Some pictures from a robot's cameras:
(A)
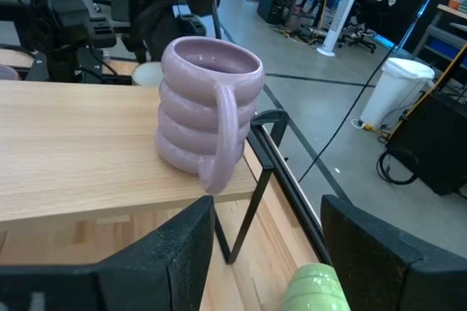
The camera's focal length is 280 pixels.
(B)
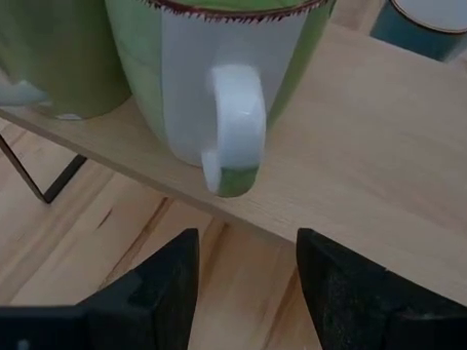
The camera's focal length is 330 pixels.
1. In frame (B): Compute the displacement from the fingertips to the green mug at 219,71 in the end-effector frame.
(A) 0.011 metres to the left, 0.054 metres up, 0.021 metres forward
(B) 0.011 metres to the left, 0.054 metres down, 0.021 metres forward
A
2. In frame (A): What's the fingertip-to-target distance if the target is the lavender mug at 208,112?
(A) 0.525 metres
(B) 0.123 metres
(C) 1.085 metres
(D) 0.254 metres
B
